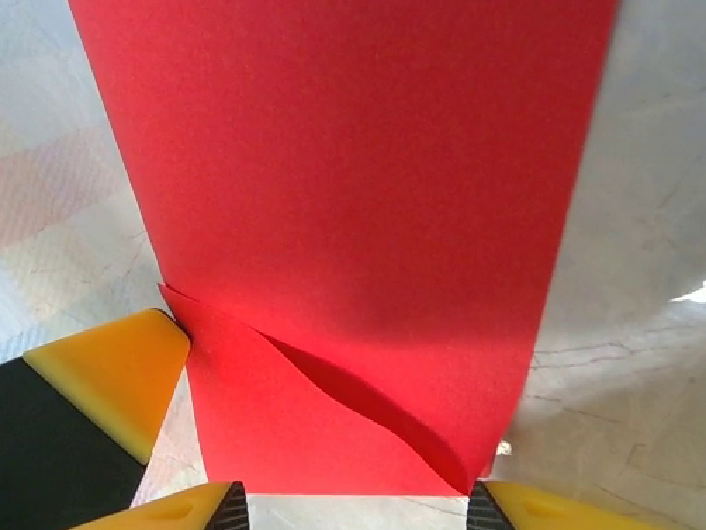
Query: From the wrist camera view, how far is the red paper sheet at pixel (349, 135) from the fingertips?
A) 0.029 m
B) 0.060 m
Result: B
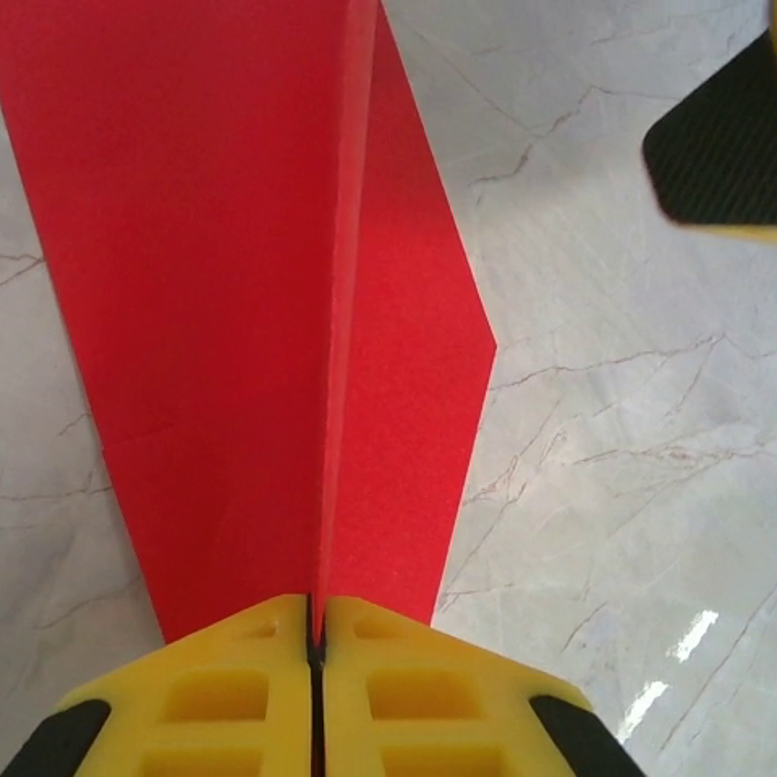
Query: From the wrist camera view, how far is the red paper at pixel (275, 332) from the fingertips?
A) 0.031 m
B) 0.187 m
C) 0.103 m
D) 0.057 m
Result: D
